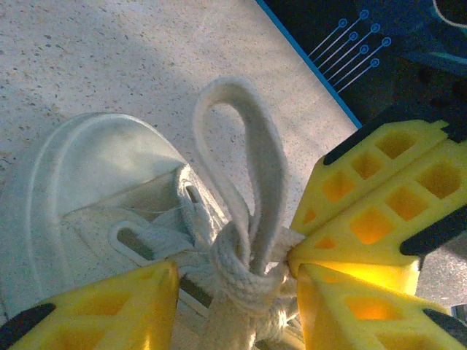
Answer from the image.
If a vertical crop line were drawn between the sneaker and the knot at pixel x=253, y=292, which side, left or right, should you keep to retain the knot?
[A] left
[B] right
B
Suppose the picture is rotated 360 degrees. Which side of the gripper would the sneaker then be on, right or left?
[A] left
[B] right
A
